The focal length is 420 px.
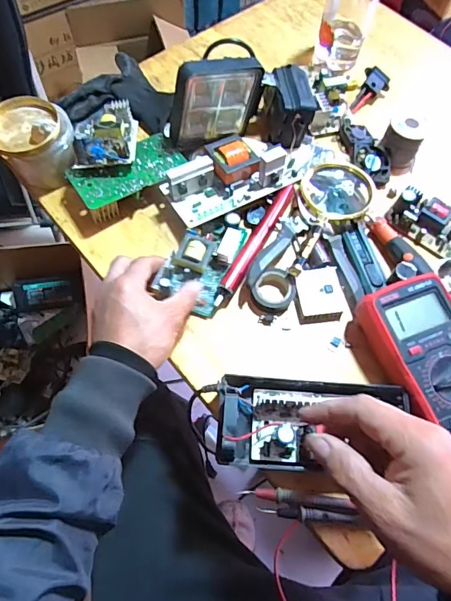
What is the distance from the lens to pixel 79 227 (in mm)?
516

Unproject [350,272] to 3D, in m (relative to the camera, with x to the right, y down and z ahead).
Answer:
(0.143, -0.032, 0.483)

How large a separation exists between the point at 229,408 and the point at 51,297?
75.7 cm

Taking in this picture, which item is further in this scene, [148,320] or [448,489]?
[148,320]

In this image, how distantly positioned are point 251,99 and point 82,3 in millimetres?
761

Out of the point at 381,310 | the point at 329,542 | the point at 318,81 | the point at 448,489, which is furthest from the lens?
the point at 318,81

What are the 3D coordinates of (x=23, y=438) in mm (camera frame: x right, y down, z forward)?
(-155, 106, 324)

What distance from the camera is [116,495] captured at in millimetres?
341

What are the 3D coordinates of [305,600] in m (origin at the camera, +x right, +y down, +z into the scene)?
(0.086, 0.323, 0.455)

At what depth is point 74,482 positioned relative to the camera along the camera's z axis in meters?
0.307

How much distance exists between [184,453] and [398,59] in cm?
66.6

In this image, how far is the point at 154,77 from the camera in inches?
24.56

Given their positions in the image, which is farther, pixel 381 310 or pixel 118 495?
pixel 381 310

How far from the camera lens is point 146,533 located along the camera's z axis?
1.605ft

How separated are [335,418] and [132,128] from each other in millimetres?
442

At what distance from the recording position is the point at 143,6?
1.028 m

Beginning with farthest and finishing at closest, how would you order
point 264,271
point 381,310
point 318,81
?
point 318,81 > point 264,271 > point 381,310

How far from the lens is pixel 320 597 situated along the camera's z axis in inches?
18.47

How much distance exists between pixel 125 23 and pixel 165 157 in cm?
74.8

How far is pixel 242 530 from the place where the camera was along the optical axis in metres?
0.818

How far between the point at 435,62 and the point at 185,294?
0.560 m

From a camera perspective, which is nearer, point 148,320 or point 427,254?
point 148,320

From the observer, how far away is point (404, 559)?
0.255 meters
